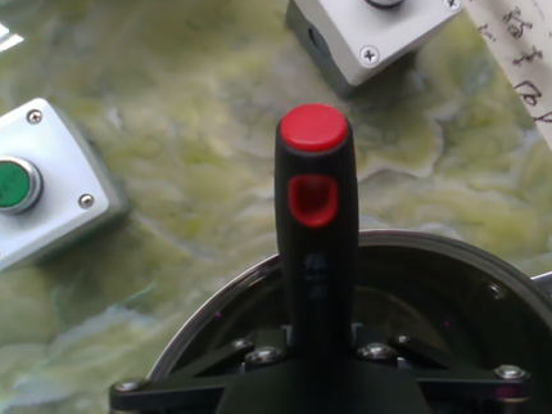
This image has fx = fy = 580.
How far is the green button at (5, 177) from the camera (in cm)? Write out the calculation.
Real span ≈ 2.3 cm
Opposite edges: (5, 161), (5, 207)
Span in pixels = 207 - 161 = 46 px
Depth = focal length × real span / span in pixels = 580 × 2.3 / 46 = 29.0 cm
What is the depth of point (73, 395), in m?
0.363
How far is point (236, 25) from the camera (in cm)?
39.9
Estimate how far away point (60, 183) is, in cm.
30.4
